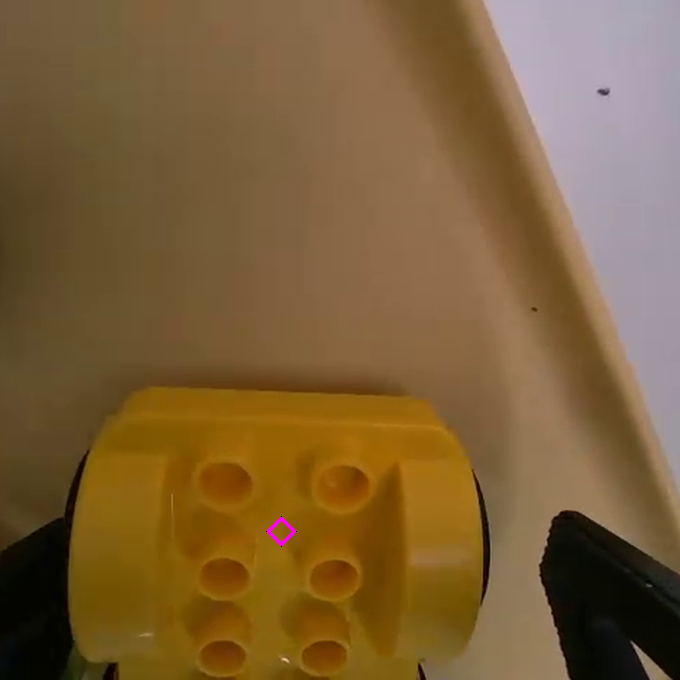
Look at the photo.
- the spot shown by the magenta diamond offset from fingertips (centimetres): 0.5 left, 1.2 up, 0.9 back
